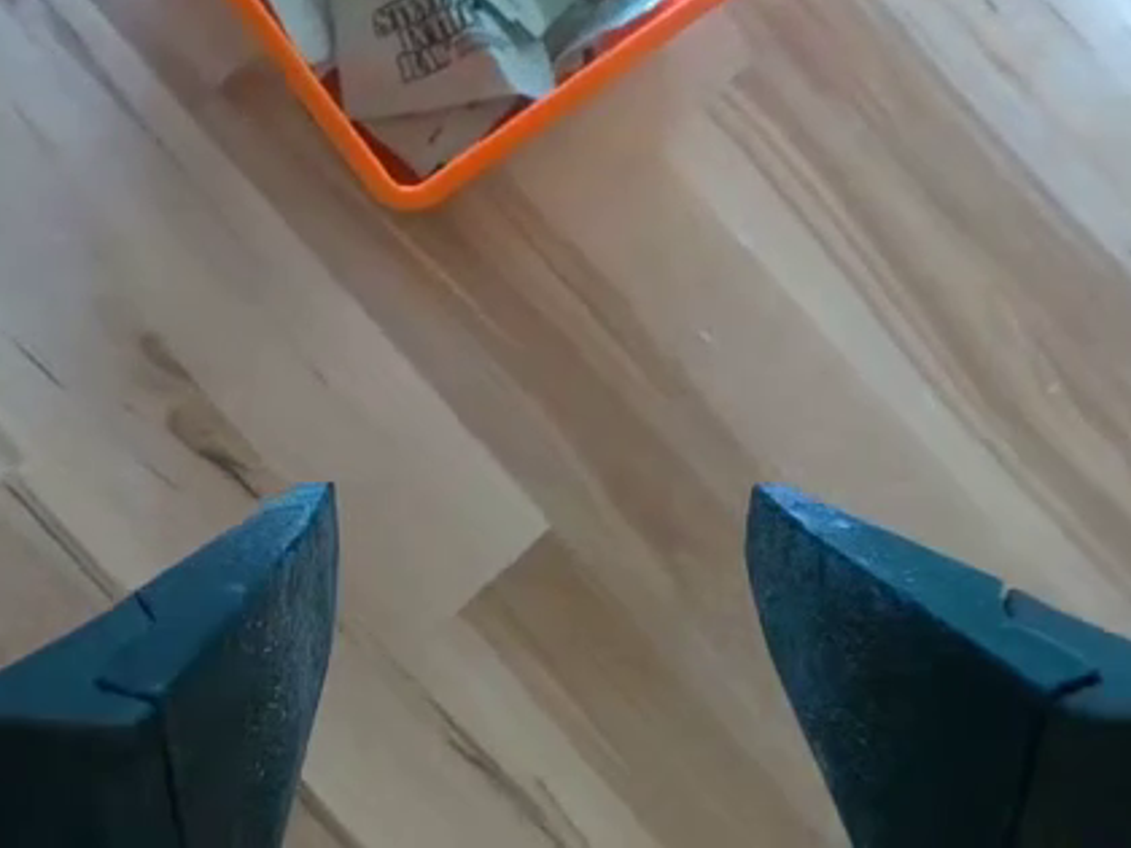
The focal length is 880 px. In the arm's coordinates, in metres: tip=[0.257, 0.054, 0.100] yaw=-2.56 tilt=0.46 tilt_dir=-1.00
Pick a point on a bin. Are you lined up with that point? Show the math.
Bin: at (464, 47)
Where the gripper would land: (509, 486)
Error right in the image ≈ -0.012 m
Error up in the image ≈ 0.099 m
Image right, in the arm's axes = (cos(yaw), sin(yaw)) = (cos(-2.56), sin(-2.56)) = (-0.836, -0.549)
Image up, in the arm's axes = (-sin(yaw), cos(yaw)) = (0.549, -0.836)
Move = error right · image right + error up · image up = -0.012 · (-0.836, -0.549) + 0.099 · (0.549, -0.836) = (0.064, -0.076) m
Target = tip + move = (0.257, 0.054) + (0.064, -0.076) = (0.321, -0.022) m
Distance to move = √(0.064² + (-0.076)²) = 0.099 m
Lined up (within 0.02 m)? 0.099 ≥ 0.02, so no
